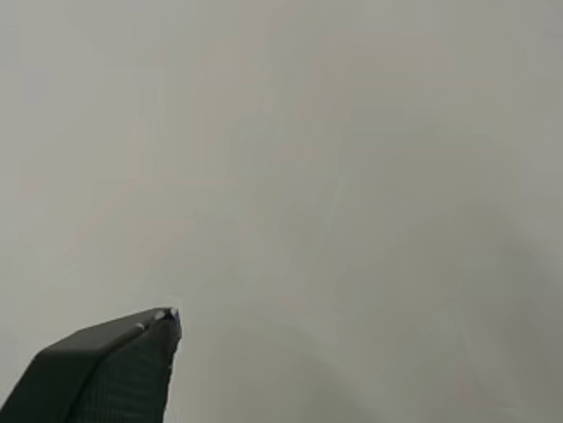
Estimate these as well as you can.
Q1. How long would a straight line from point (311, 410) to point (153, 415) be? (Unit: centimeters) A rough figure will do.
A1. 8 centimeters

Q2. Work out how far point (122, 344) is from the camera's viewpoint. (Unit: centimeters) A rough figure will do.
A2. 8 centimeters

Q3. Is the distance from the camera to point (378, 370) smaller than the distance from the camera to point (153, 415)? (yes/no)
A3. no

Q4. Distance of point (157, 387) from the lens? (Unit: centimeters) A rough figure will do.
A4. 9 centimeters

